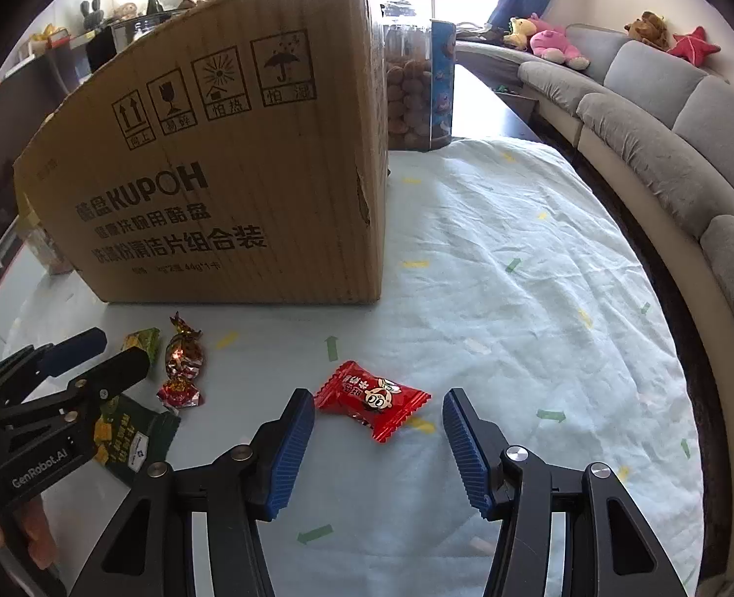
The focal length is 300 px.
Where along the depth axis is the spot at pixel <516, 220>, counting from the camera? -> 19.9 cm.
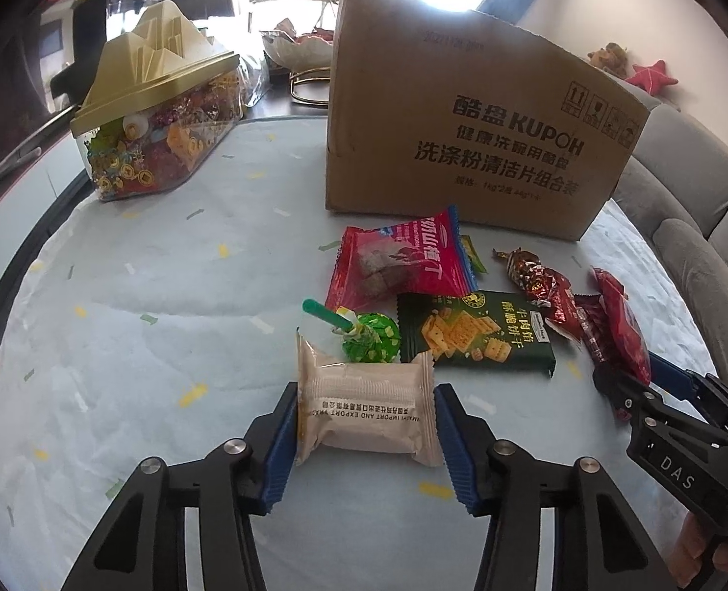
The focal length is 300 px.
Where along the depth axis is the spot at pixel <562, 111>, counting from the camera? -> 13.3 cm.
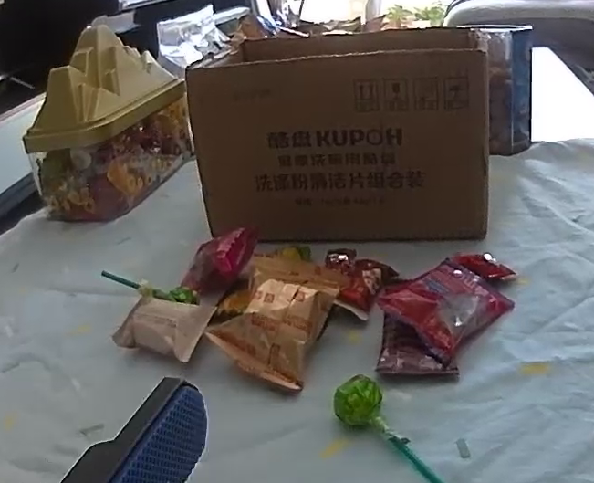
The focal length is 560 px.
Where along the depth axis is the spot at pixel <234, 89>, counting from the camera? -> 41.4 cm.
